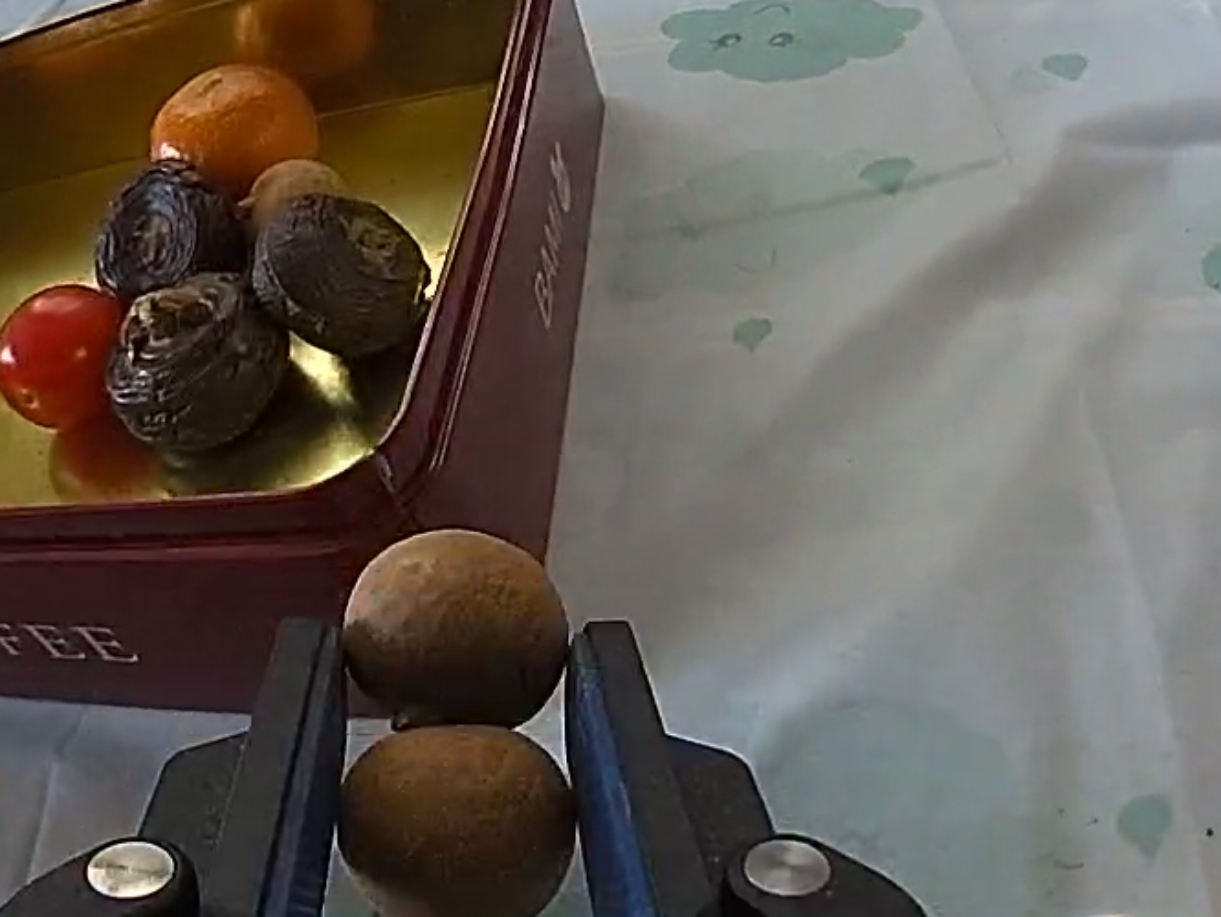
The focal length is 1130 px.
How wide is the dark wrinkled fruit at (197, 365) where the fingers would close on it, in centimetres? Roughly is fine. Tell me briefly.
The dark wrinkled fruit at (197, 365) measures 3cm across.

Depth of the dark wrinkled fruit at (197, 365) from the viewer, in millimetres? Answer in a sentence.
The dark wrinkled fruit at (197, 365) lies at roughly 206mm from the camera.

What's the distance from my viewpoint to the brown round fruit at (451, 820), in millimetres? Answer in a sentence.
Looking through the camera, the brown round fruit at (451, 820) is about 104mm away.

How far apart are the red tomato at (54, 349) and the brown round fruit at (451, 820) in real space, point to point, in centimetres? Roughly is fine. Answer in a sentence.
As the crow flies, the red tomato at (54, 349) to the brown round fruit at (451, 820) is 15cm.

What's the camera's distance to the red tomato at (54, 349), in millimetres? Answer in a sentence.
In camera coordinates, the red tomato at (54, 349) has a depth of 221mm.

